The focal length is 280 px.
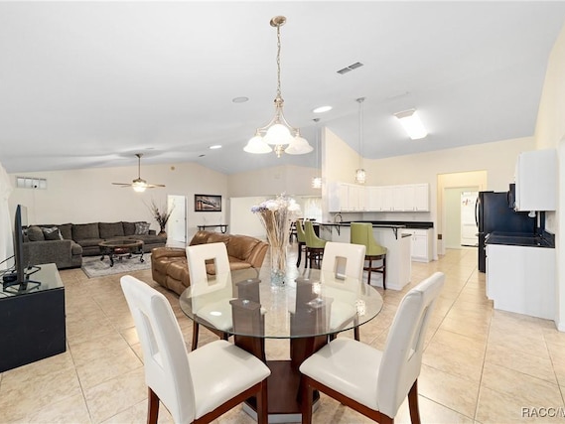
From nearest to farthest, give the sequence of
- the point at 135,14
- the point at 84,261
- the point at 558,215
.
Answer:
the point at 135,14, the point at 558,215, the point at 84,261

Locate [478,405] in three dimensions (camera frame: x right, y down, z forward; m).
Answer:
(1.25, 1.24, 1.79)

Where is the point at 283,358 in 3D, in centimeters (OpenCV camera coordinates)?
(1, 122, 230)

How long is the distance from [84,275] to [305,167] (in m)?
6.52

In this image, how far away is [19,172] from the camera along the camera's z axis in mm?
6458

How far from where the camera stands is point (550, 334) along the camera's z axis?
9.16 ft

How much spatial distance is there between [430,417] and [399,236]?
3.00 metres

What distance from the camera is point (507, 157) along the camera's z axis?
5.80 meters

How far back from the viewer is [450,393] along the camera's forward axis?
74.9 inches

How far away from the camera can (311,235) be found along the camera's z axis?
4976mm

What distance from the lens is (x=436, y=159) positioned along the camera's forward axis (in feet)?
21.8

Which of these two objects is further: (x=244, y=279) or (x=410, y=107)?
(x=410, y=107)

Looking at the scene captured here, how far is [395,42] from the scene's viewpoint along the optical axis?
2.45 meters

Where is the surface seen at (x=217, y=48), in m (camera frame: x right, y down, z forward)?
(-0.49, -1.23, 2.07)

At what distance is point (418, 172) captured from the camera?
22.7 ft

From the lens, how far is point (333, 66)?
273 centimetres

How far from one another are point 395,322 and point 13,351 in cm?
289

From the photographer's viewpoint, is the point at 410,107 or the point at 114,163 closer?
the point at 410,107

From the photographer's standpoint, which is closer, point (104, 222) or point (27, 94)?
point (27, 94)

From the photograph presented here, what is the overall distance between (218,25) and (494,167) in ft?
21.0

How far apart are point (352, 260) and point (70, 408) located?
2.27 metres

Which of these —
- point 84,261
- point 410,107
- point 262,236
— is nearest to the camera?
point 410,107

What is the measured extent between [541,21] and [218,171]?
9.31 meters
